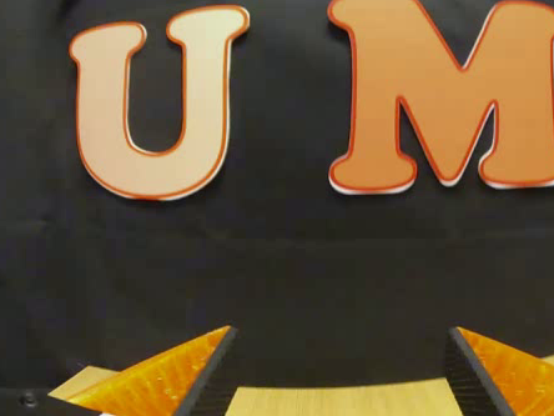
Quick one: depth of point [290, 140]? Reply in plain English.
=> Looks like 508mm.
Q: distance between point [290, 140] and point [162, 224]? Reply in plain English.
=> Close to 230mm.
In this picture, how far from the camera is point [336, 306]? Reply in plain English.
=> 554mm.
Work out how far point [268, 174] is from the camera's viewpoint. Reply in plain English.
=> I'd estimate 521mm.
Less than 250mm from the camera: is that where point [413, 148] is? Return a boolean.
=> False
